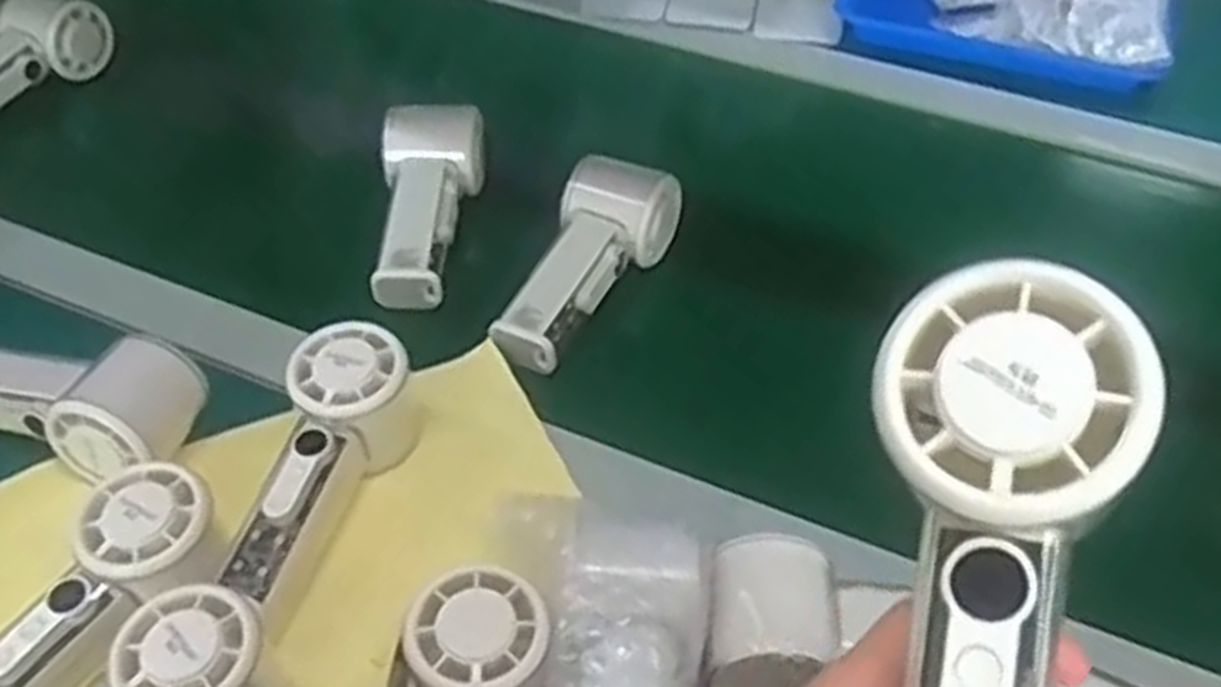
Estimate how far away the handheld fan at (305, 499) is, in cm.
55.4
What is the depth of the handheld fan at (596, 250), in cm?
67.7
